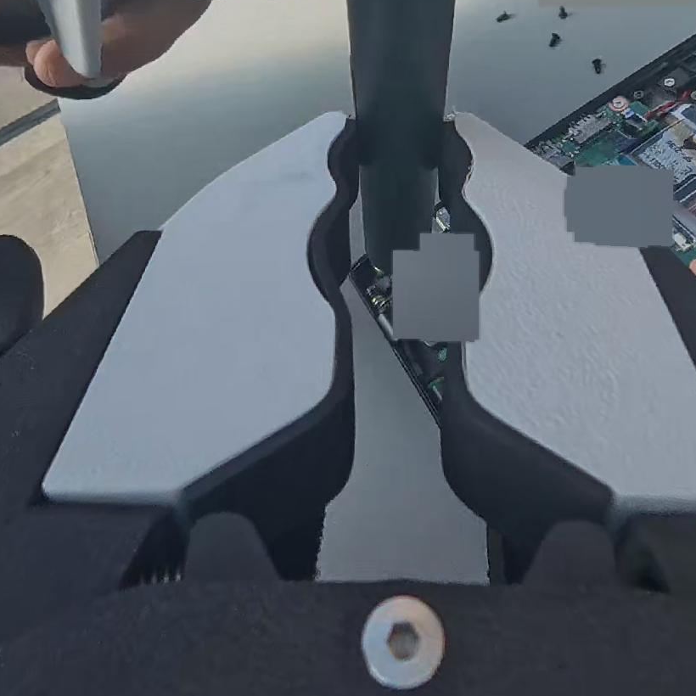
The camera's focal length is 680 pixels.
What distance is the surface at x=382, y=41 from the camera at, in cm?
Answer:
Somewhere near 9.2 cm.
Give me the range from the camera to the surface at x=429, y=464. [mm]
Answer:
226 mm from the camera.
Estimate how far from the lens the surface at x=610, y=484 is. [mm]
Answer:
Looks like 68 mm.
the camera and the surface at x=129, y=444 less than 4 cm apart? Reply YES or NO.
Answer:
NO
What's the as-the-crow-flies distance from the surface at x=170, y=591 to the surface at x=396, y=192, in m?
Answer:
Approximately 0.087 m.
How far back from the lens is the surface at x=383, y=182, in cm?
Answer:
It's about 12.6 cm away.
